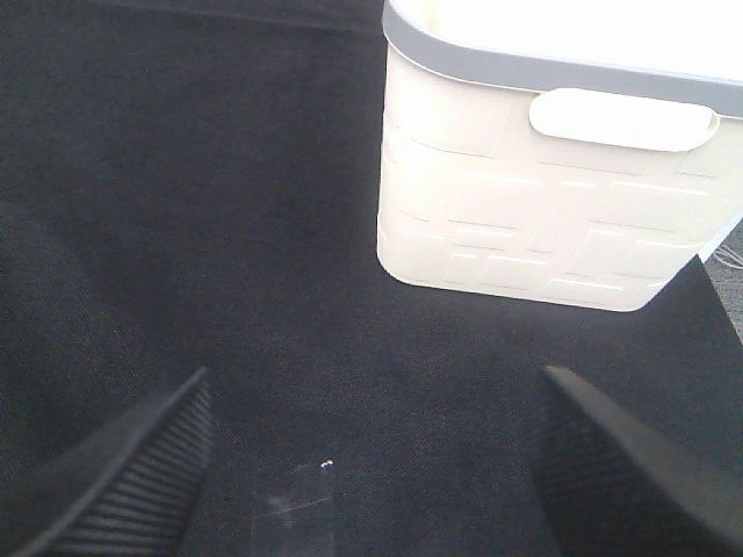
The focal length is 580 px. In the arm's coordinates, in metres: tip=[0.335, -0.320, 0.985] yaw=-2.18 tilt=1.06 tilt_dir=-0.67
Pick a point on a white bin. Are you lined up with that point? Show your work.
White bin: pixel (557, 186)
Spot straight below the gripper: below the picture
Offset right in the picture ~ 0.123 m
Offset up in the picture ~ 0.192 m
Picture right, in the arm's axes = (cos(yaw), sin(yaw)) = (cos(-2.18), sin(-2.18)) = (-0.572, -0.820)
Picture up, in the arm's axes = (-sin(yaw), cos(yaw)) = (0.820, -0.572)
Move = offset right * picture right + offset up * picture up = 0.123 * (-0.572, -0.820) + 0.192 * (0.820, -0.572) = (0.087, -0.211) m
Target = tip + move = (0.335, -0.320) + (0.087, -0.211) = (0.422, -0.531) m
Length of the move = sqrt(0.087**2 + (-0.211)**2) = 0.228 m
Lined up (within 0.02 m)? 0.228 >= 0.02, so no
